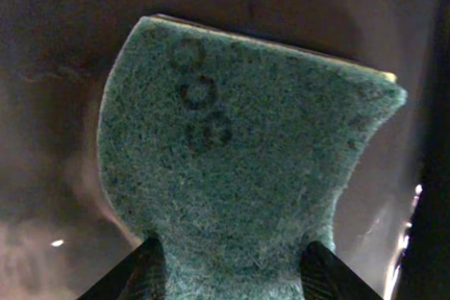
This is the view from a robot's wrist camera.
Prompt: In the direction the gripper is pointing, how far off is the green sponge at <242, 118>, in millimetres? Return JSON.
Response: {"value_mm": 15}

